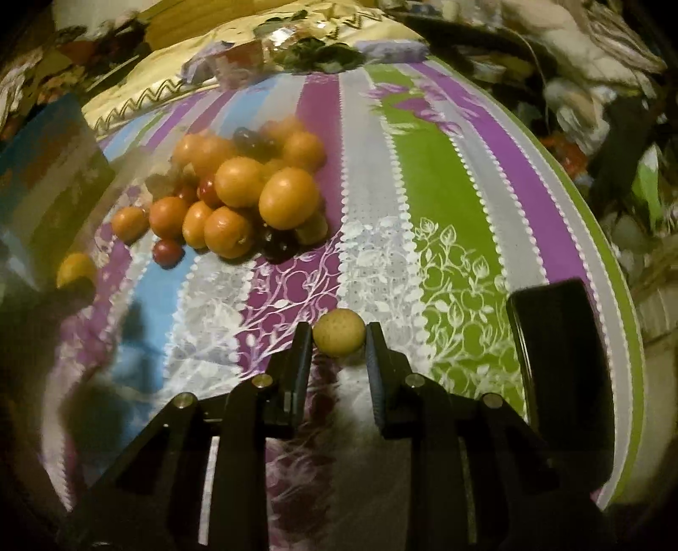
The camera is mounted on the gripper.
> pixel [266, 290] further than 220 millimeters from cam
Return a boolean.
false
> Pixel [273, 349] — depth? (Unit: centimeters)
About 14.3 centimeters from the camera.
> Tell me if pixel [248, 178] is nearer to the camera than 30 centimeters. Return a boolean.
true
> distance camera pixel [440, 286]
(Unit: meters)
Roughly 0.150 meters.
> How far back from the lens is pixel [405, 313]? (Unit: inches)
Roughly 5.8 inches from the viewpoint.
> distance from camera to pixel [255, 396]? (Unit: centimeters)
I'd say 7.1 centimeters.
